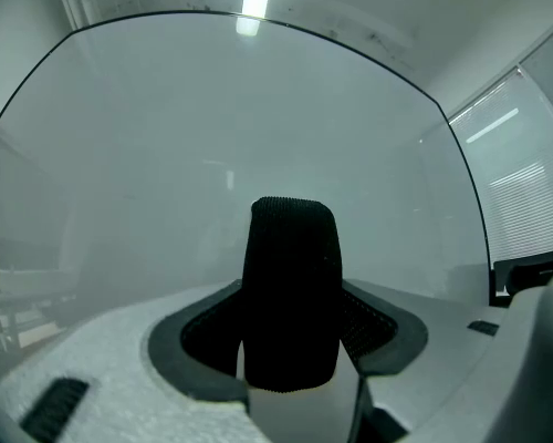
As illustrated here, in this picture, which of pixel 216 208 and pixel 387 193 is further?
pixel 387 193

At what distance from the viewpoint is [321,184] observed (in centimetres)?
14.6

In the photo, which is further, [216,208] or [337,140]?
[337,140]

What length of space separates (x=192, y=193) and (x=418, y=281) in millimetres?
248

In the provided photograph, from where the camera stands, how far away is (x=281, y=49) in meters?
0.18

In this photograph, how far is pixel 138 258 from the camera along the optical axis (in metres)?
0.10

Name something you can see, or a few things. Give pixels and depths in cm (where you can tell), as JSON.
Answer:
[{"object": "eraser", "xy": [291, 272]}, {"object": "whiteboard", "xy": [212, 140], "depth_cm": 13.0}]

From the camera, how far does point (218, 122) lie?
0.13 m

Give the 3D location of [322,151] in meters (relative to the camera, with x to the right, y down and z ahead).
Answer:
(0.046, -0.071, 0.155)

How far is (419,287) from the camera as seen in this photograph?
152 millimetres

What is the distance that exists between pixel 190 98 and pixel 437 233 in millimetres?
351

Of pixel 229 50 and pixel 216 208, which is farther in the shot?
pixel 229 50

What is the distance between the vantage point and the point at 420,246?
0.16m

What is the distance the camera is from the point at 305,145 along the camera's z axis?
151mm

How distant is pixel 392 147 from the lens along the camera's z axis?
18.8 cm

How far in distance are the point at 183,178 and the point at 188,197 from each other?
0.02m

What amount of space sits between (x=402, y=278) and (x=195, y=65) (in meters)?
0.34

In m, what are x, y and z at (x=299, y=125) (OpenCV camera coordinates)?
(0.023, -0.099, 0.155)
